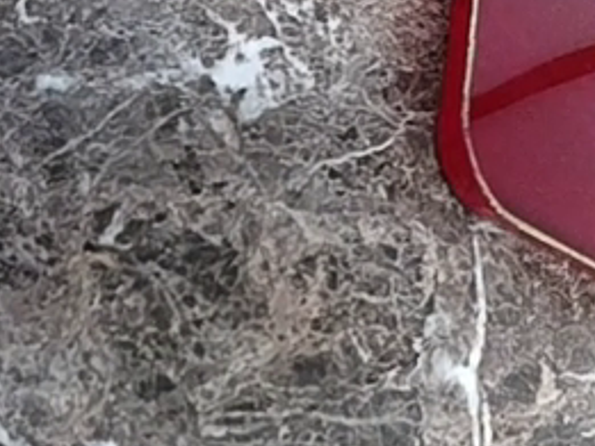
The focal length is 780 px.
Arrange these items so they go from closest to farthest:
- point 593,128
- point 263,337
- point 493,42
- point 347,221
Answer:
1. point 263,337
2. point 347,221
3. point 493,42
4. point 593,128

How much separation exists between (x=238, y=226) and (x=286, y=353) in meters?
0.04

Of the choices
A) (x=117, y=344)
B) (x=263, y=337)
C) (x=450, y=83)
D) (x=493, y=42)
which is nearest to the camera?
(x=117, y=344)

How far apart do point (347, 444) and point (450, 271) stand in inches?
2.61

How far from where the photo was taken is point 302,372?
212 mm

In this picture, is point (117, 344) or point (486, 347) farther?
point (486, 347)

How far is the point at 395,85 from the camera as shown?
0.25m

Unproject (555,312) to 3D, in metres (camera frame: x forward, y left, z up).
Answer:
(0.274, -0.094, -0.031)

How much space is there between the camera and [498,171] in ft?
0.87

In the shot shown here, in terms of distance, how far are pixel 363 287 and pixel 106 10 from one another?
0.11 m

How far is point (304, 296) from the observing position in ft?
0.71

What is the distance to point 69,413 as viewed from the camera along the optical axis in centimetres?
17.6

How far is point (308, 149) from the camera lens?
0.742ft

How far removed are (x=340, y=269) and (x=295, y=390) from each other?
0.123ft

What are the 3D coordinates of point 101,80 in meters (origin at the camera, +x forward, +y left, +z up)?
(0.195, 0.050, 0.037)

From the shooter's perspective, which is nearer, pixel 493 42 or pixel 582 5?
pixel 493 42

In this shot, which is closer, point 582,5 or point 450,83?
point 450,83

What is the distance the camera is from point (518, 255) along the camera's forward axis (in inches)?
10.51

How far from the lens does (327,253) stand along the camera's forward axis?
0.22 metres

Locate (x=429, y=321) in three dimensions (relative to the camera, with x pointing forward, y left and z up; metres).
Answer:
(0.240, -0.041, -0.030)

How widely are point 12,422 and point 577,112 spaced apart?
238mm

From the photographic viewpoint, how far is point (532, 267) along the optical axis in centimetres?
27.0

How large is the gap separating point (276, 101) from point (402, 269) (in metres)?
0.06
